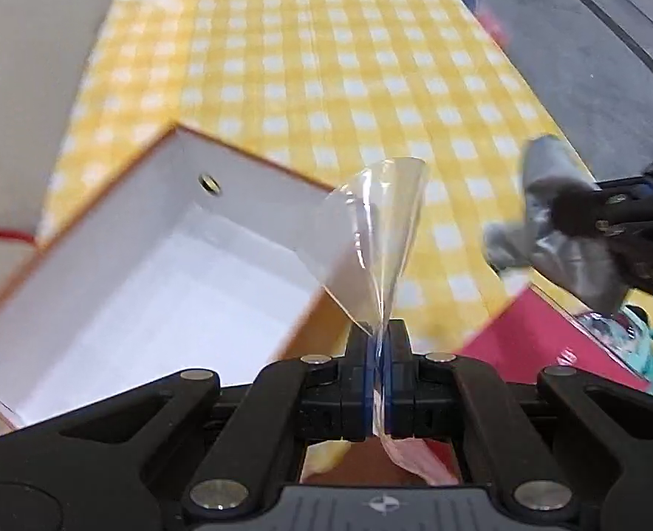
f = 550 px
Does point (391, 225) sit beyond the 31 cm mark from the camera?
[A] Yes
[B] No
B
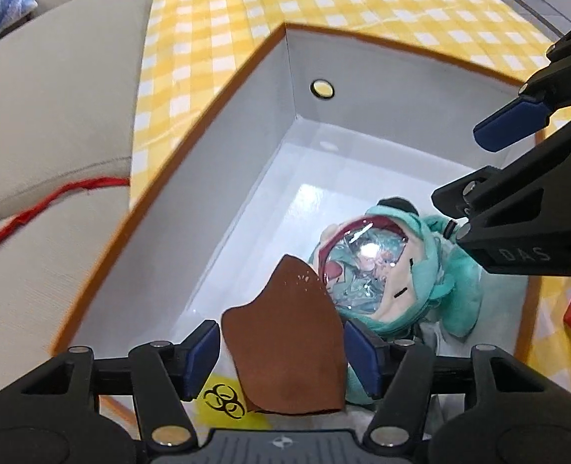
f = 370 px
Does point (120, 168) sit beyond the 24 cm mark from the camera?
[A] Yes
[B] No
A
